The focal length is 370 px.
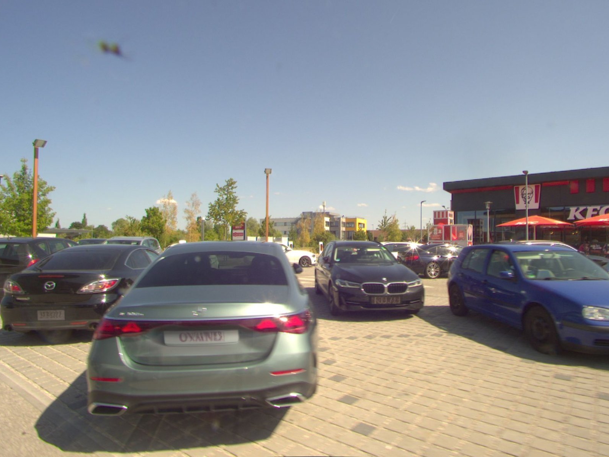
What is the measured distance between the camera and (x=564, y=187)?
2938 cm

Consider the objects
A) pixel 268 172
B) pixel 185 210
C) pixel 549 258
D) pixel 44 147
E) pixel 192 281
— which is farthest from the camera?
pixel 185 210

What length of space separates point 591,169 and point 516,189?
534 cm

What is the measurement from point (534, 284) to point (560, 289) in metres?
0.37

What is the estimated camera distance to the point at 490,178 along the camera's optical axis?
32.0 metres

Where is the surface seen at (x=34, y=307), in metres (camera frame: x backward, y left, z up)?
(-5.32, 3.80, -1.08)

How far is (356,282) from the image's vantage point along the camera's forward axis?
23.0 feet

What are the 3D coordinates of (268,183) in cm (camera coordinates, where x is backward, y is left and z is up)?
(-2464, 238, 283)

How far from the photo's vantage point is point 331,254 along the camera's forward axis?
8725 millimetres

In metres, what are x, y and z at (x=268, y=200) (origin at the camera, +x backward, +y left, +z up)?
(-24.60, 2.38, 1.77)

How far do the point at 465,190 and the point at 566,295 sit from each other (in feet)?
104

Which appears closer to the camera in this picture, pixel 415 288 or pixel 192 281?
pixel 192 281

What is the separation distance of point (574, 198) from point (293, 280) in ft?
109

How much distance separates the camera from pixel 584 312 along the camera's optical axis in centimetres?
442

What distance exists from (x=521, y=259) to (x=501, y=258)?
44cm

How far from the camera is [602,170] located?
87.9 feet

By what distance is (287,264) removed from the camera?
3597 mm

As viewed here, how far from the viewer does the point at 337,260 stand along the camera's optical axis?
8.59 metres

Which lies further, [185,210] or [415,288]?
[185,210]

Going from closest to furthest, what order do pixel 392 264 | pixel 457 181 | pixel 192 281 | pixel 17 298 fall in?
pixel 192 281
pixel 17 298
pixel 392 264
pixel 457 181

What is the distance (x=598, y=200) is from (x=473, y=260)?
2829 centimetres

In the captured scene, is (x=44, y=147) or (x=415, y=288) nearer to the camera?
(x=415, y=288)

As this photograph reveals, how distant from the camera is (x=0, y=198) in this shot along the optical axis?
17.1 metres
